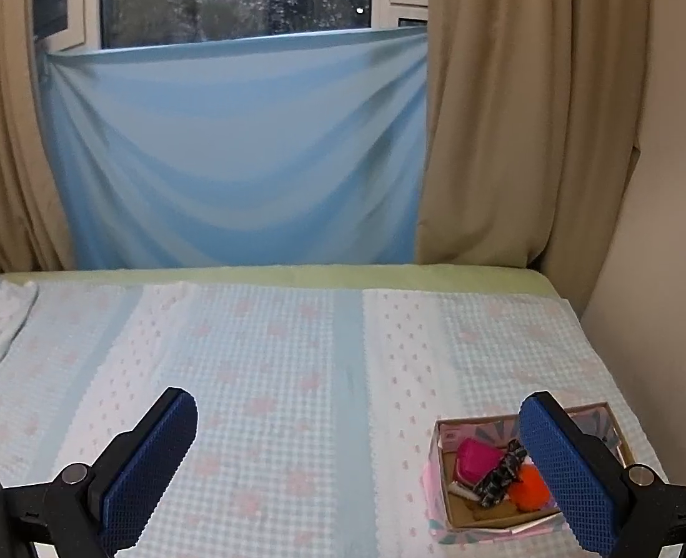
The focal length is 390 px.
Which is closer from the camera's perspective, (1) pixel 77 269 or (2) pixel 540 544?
(2) pixel 540 544

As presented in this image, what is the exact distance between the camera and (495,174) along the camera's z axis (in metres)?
0.84

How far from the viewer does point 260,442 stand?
59.6 cm

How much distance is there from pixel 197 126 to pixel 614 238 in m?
1.18

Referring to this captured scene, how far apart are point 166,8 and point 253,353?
97.1cm

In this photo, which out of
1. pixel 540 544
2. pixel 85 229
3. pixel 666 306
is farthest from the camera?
pixel 85 229

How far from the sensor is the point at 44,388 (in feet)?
2.10

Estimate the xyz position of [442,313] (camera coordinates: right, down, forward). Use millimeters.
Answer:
(227, 77, 852)

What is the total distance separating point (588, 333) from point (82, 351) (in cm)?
134.8

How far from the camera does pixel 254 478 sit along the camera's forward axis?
21.21 inches

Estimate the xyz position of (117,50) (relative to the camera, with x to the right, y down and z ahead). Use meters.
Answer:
(-0.644, -0.647, 0.806)

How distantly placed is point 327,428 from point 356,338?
8.85 inches

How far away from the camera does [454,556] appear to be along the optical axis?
42.3cm

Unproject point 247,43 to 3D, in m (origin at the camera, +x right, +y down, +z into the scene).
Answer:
(-0.252, -0.612, 0.843)

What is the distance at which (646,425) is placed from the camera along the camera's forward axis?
65.0 cm

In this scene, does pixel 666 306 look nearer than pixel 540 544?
No

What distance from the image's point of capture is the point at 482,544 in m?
0.43

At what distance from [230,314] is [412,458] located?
0.51 metres

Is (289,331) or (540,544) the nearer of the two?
(540,544)

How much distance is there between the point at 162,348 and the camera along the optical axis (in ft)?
2.52

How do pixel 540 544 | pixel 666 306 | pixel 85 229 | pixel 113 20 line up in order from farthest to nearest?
pixel 85 229 → pixel 113 20 → pixel 666 306 → pixel 540 544

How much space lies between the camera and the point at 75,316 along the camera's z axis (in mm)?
842

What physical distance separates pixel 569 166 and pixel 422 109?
16.37 inches
